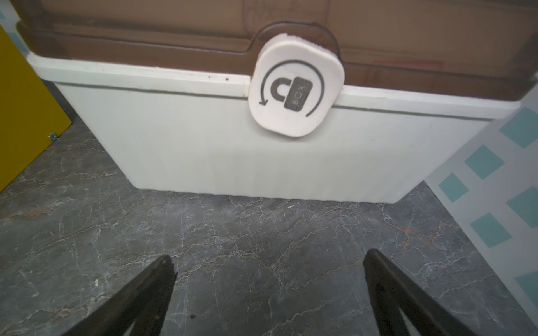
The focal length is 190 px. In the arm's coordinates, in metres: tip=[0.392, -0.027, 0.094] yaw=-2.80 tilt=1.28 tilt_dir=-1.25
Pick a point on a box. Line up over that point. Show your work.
Box: pixel (232, 151)
Where the gripper would land: (257, 310)
Offset right in the image ≈ -0.028 m
Offset up in the image ≈ 0.088 m
Image right, in the arm's axes = (cos(yaw), sin(yaw)) = (cos(-2.80), sin(-2.80)) = (-0.942, -0.335)
Image up, in the arm's axes = (-sin(yaw), cos(yaw)) = (0.335, -0.942)
Move = offset right × image right + offset up × image up = -0.028 × (-0.942, -0.335) + 0.088 × (0.335, -0.942) = (0.056, -0.074) m
Goal = tip + move = (0.392, -0.027) + (0.056, -0.074) = (0.448, -0.101) m
Distance to move = √(0.056² + (-0.074)²) = 0.093 m
Lined up before moving (within 0.02 m)? 0.093 ≥ 0.02, so no
